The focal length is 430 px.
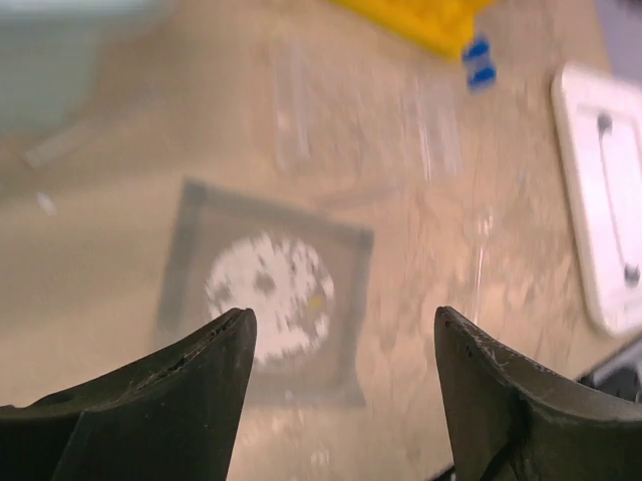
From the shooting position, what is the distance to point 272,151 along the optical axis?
283mm

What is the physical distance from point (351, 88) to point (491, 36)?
19.4 centimetres

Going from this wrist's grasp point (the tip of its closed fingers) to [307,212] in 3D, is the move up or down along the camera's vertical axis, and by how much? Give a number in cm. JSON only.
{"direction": "up", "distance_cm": 4.4}

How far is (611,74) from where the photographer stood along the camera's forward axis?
52.5cm

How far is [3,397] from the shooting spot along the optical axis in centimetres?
20.3

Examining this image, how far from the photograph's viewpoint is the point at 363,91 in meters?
0.326

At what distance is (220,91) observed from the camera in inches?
10.75

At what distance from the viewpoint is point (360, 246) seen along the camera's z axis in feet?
0.995

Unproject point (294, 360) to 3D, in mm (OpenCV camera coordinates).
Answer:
(-16, 74, 267)

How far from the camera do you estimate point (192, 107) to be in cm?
26.3

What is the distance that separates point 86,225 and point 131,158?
43 millimetres

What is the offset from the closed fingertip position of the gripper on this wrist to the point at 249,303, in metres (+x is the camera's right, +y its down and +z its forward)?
(-0.050, 0.012, 0.112)

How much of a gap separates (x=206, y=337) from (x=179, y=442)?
0.093ft

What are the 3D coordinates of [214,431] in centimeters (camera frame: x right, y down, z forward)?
(-2.6, 4.8, 11.0)

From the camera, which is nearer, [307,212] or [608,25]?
[307,212]

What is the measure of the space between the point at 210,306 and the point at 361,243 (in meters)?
0.111

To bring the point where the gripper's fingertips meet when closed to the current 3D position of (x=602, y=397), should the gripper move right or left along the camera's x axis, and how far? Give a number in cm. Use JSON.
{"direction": "right", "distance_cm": 4.2}

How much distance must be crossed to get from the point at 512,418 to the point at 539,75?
473 millimetres

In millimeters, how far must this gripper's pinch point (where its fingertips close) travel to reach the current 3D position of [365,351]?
154

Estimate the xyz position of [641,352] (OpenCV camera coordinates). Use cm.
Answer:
(36.5, 12.8, 45.3)

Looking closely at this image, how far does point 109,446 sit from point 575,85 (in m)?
0.538

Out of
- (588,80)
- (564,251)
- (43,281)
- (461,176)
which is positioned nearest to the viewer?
(43,281)

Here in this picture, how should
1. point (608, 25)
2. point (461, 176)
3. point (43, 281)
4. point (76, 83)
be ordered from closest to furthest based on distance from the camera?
point (43, 281), point (76, 83), point (461, 176), point (608, 25)

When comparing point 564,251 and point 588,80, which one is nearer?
point 564,251

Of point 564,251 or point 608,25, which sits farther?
point 608,25

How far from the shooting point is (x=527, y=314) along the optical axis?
376 mm

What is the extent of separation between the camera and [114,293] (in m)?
0.229
